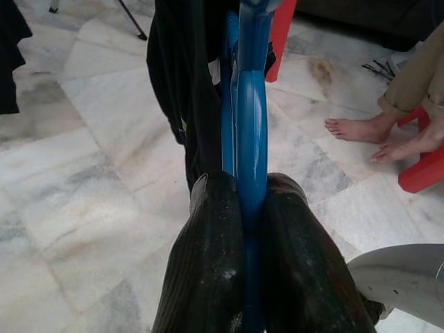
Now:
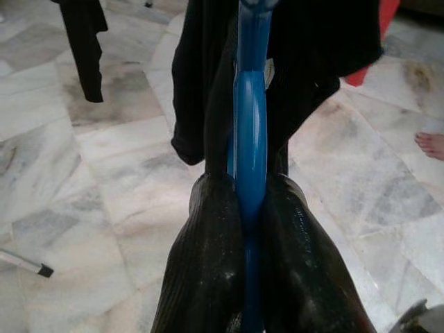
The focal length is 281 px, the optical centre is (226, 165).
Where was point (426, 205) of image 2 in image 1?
[340, 180]
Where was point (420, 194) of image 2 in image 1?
[335, 172]
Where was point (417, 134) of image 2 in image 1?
[326, 121]
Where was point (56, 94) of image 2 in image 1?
out of view
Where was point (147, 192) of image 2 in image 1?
[77, 208]
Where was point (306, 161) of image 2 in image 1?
hidden
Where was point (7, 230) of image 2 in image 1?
out of view
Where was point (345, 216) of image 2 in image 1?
hidden
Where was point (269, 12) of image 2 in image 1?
on the gripper
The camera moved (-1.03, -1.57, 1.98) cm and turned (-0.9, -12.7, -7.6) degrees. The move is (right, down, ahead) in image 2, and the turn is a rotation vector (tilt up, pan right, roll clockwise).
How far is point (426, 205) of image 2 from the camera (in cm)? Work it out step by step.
Same point in image 1: (340, 180)
Lens distortion: small
Without the rotation = (340, 180) rotated by (0.9, 12.7, 7.6) degrees = (418, 198)
Parallax in x = 418 - 426 = -8 px, too small to triangulate
Estimated depth ~ 85.4 cm
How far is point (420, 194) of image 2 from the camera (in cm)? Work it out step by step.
Same point in image 1: (335, 172)
Lens distortion: small
Without the rotation = (335, 172) rotated by (0.9, 12.7, 7.6) degrees = (413, 189)
Parallax in x = 413 - 420 = -7 px, too small to triangulate
Estimated depth ~ 87.0 cm
